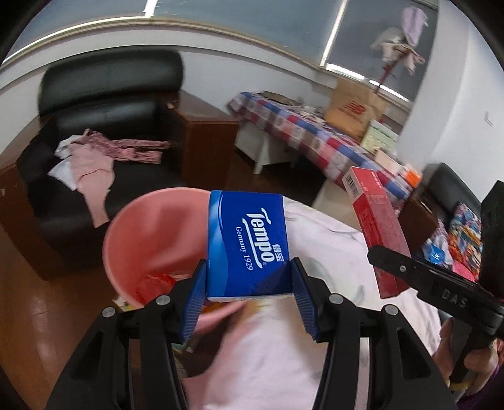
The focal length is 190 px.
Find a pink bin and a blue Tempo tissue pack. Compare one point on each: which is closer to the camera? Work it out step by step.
Pink bin: pixel (151, 239), depth ≈ 32.1 cm
Blue Tempo tissue pack: pixel (247, 249), depth ≈ 11.6 cm
Depths: 11.6 < 32.1
Closer to the camera: blue Tempo tissue pack
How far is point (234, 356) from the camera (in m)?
0.180
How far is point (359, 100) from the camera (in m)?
0.969
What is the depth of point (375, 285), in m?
0.313
